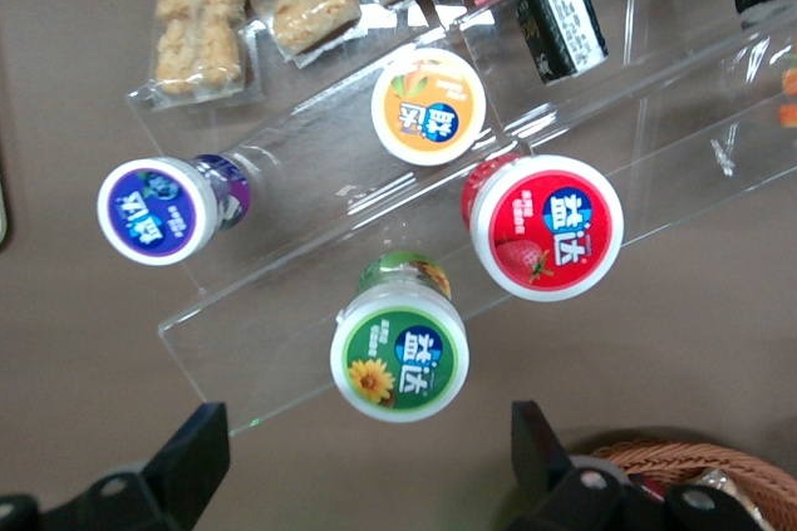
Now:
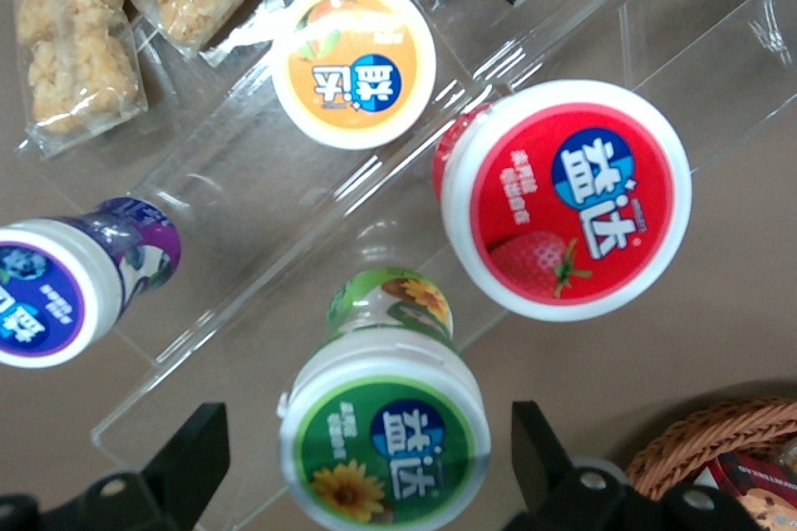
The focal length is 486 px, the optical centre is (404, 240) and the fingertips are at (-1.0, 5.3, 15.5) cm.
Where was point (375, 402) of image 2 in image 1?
[403, 324]
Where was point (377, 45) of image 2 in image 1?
[448, 98]
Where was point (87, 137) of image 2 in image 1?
[192, 101]
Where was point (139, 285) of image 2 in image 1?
[220, 224]
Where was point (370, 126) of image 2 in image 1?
[429, 150]
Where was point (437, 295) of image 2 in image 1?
[444, 280]
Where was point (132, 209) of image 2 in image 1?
[224, 165]
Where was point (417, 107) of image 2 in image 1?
[464, 145]
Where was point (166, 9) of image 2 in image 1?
[280, 19]
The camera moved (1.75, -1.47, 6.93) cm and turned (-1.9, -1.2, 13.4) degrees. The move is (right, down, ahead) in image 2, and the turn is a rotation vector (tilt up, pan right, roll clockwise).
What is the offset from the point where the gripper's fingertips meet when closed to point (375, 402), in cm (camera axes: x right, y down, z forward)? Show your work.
Same point in image 1: (403, 324)
Lens distortion: small
Corrected for the turn = (403, 324) rotated by (1.9, 1.2, -13.4) degrees = (431, 304)
Shift in y = 304 − 402 = -98 px
Pixels from centre = 304 − 240 = 64 px
Depth = (focal length × move down − pixels from centre × move ahead) / shift = (486 × (-1.47) − 64 × 6.93) / (-98) = (-714.42 − 443.52) / (-98) = -1157.94 / (-98) = 11.8 cm
Right of the camera = (x − centre x) × depth / focal length = (375 − 404) × 11.8 / 486 = -0.7 cm
Down from the camera = (y − centre y) × depth / focal length = (402 − 240) × 11.8 / 486 = 3.9 cm
From the fingertips = (right, down, depth) − fingertips = (-0.7, 3.9, 11.8) − (-1.0, 5.3, 15.5) = (0.3, -1.4, -3.7) cm
If I closed now, would that point be between the fingertips? no
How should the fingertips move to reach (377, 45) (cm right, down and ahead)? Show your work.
Same point in image 1: (448, 98)
Lens distortion: small
Corrected for the turn = (448, 98) rotated by (1.9, 1.2, -13.4) degrees = (422, 73)
Shift in x = 422 − 377 = 45 px
Pixels from centre = 422 − 404 = 18 px
Depth = (focal length × move right − pixels from centre × move ahead) / shift = (486 × 1.75 − 18 × 6.93) / 45 = (850.5 − 124.74) / 45 = 725.76 / 45 = 16.1 cm
Right of the camera = (x − centre x) × depth / focal length = (377 − 404) × 16.1 / 486 = -0.9 cm
Down from the camera = (y − centre y) × depth / focal length = (45 − 240) × 16.1 / 486 = -6.5 cm
From the fingertips = (right, down, depth) − fingertips = (-0.9, -6.5, 16.1) − (-1.0, 5.3, 15.5) = (0.1, -11.8, 0.6) cm
If I closed now, would that point be between the fingertips? no
